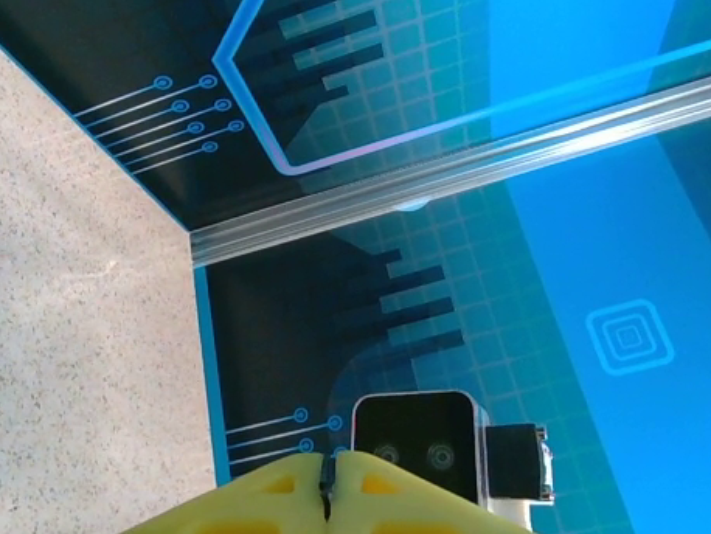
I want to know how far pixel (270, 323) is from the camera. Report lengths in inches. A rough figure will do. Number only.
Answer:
31
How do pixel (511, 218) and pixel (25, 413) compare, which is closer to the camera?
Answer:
pixel (25, 413)
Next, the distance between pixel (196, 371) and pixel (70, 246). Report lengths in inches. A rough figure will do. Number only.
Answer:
10
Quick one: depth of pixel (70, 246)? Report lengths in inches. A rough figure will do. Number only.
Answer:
19
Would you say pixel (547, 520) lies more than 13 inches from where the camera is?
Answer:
Yes
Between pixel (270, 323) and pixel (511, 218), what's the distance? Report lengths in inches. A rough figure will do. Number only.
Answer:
13
